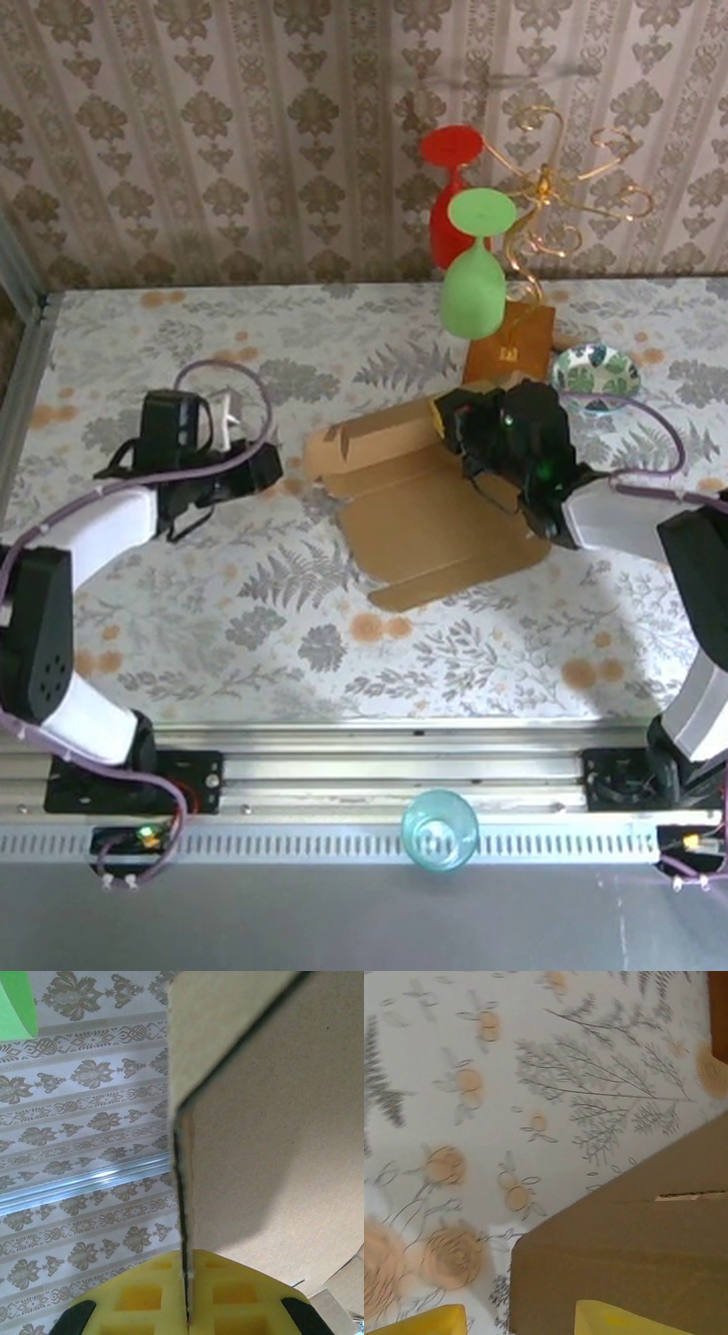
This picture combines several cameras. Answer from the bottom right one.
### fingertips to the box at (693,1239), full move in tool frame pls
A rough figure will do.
In the end effector's own frame, reaching the box at (693,1239) takes a move of 0.05 meters right, 0.00 meters up and 0.03 meters forward.

